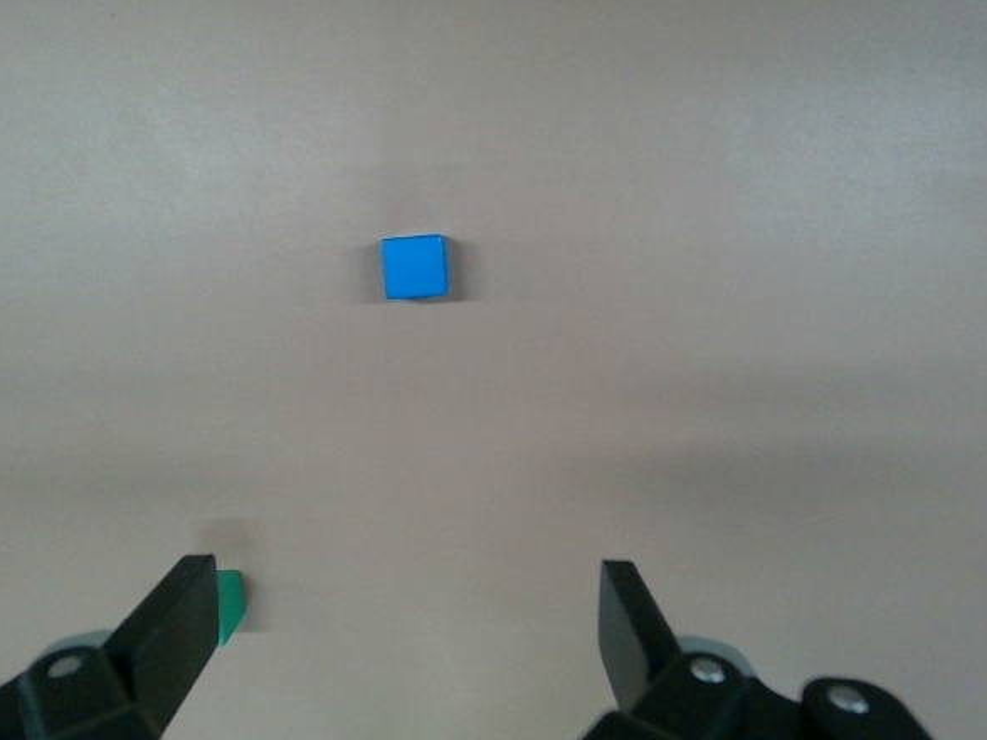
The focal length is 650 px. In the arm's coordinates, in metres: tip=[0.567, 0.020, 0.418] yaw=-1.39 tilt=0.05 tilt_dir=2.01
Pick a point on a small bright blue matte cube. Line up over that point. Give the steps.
Small bright blue matte cube: pixel (414, 259)
Spot straight below the gripper: (464, 345)
Gap right in the image ~ -0.038 m
Gap up in the image ~ 0.077 m
Image right, in the arm's axes = (cos(yaw), sin(yaw)) = (cos(-1.39), sin(-1.39)) = (0.180, -0.984)
Image up, in the arm's axes = (-sin(yaw), cos(yaw)) = (0.984, 0.180)
Move = gap right * image right + gap up * image up = -0.038 * (0.180, -0.984) + 0.077 * (0.984, 0.180) = (0.069, 0.051) m
New position = tip + move = (0.567, 0.020) + (0.069, 0.051) = (0.636, 0.071) m
Length of the move = sqrt(0.069**2 + 0.051**2) = 0.086 m
Already lined up (within 0.02 m)? 0.086 >= 0.02, so no
